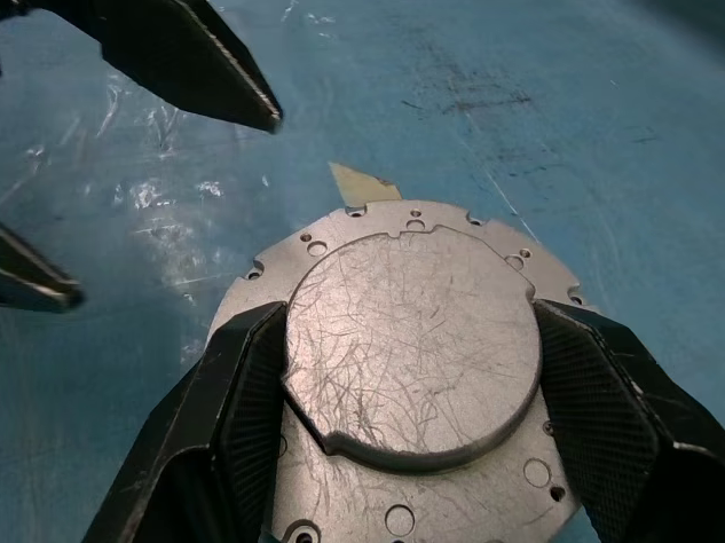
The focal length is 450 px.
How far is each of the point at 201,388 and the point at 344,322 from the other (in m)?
0.04

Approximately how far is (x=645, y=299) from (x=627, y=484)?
0.13 metres

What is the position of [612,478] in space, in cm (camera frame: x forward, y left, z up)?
(6.9, -3.9, -3.2)

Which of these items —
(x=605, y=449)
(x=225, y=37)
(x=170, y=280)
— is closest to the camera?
(x=605, y=449)

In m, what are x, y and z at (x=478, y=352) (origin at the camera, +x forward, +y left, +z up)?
(0.093, -0.024, -0.017)

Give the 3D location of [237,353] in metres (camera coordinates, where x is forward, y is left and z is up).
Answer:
(0.075, 0.021, -0.014)

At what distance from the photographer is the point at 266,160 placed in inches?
7.98

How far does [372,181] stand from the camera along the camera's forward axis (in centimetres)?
20.1

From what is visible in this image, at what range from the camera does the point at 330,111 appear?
9.17 inches

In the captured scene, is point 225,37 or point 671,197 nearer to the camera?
point 225,37

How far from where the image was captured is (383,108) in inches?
9.43

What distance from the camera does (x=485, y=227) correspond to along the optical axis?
0.12 metres

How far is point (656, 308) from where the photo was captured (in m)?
0.17

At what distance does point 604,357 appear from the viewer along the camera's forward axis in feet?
0.24

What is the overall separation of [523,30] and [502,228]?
0.26m

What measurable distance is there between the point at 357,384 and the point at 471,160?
16.0 cm

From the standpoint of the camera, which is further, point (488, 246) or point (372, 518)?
point (488, 246)

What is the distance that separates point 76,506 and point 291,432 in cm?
7.2

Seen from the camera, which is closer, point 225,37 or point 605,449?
point 605,449

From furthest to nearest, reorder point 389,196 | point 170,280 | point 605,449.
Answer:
point 389,196 > point 170,280 > point 605,449

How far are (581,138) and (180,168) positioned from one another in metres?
0.20

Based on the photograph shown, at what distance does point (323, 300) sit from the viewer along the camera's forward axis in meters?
0.10

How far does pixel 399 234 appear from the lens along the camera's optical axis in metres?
0.12
